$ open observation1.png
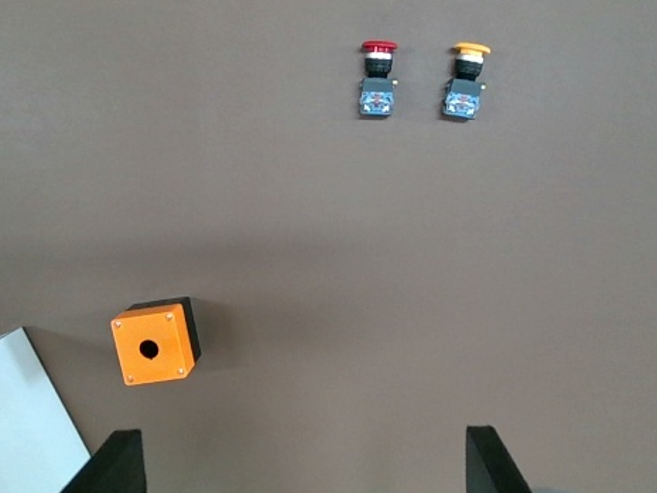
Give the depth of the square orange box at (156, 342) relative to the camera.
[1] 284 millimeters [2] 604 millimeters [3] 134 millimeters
2
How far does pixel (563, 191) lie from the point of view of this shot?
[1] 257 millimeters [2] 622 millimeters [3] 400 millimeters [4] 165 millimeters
2
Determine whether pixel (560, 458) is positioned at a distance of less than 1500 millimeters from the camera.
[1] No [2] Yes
2
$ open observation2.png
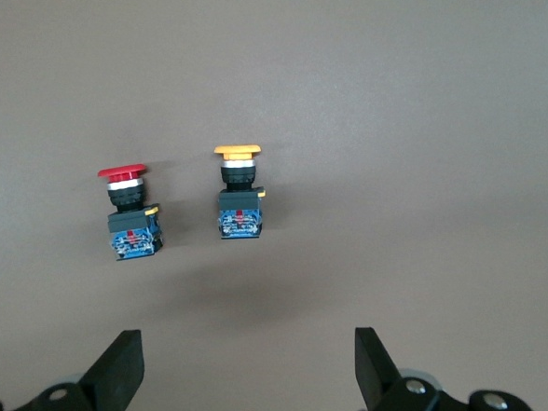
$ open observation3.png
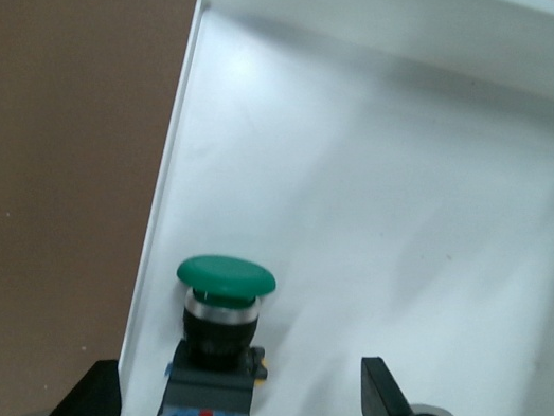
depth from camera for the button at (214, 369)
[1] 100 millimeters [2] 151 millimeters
2
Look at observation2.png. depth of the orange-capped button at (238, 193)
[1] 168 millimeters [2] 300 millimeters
2
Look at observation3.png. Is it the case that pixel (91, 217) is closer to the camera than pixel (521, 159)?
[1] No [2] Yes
1
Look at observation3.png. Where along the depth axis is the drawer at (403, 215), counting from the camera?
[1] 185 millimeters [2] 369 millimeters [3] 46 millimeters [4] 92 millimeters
1
